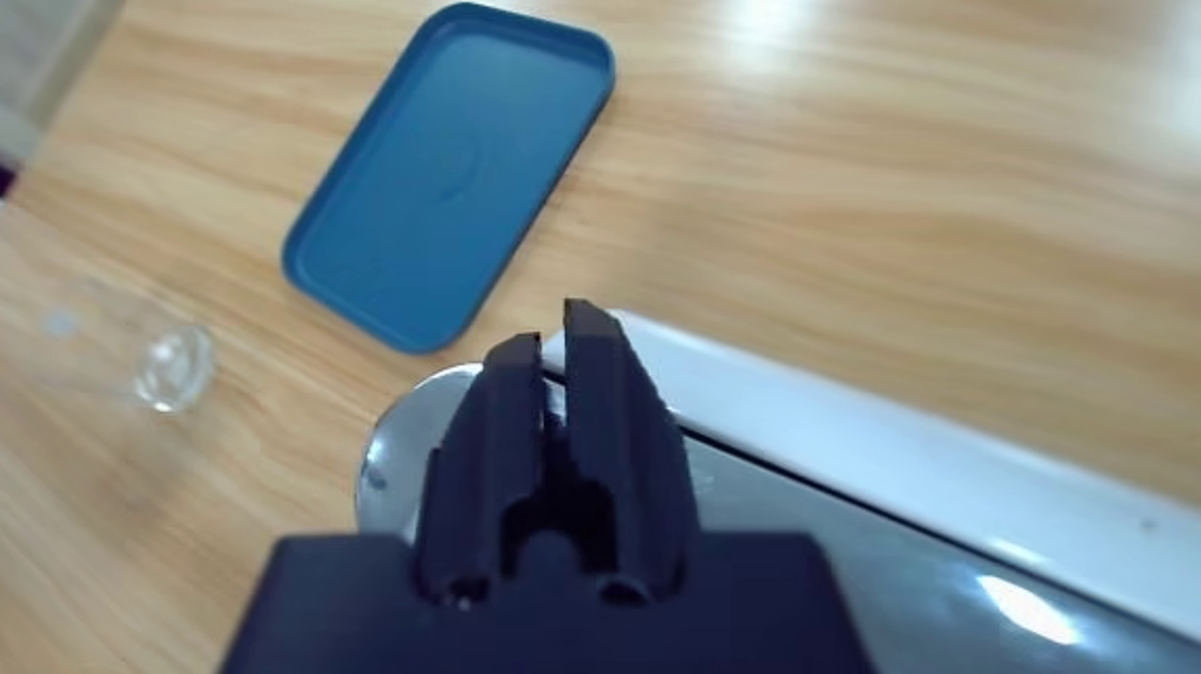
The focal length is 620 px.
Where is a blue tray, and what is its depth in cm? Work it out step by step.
Position in the image: (418, 213)
Edges: (353, 319), (539, 19)
Size in the image = √((539 − 353)² + (319 − 19)²) = 353 px
Actual size ≈ 23.2 cm
Depth = focal length × actual size / size in the image = 620 × 23.2 / 353 = 40.7 cm
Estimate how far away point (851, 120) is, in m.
0.325
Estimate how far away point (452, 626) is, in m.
0.054
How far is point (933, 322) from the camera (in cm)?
28.8
